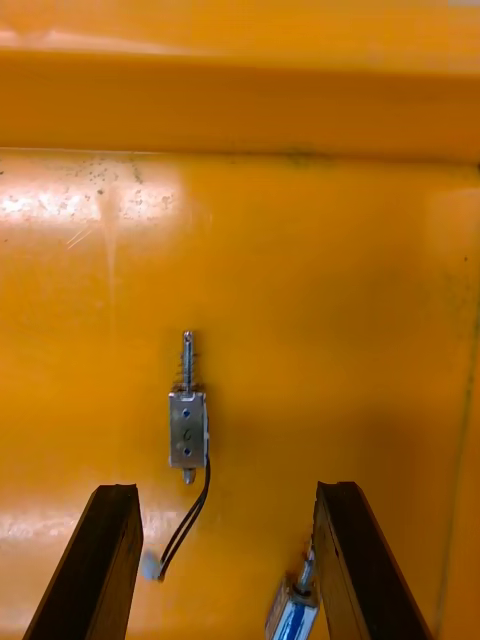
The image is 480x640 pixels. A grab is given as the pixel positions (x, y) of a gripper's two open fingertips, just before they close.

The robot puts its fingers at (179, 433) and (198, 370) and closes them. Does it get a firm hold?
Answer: No

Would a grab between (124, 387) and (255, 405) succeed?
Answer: Yes

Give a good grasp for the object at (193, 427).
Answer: [[145, 396], [232, 395]]

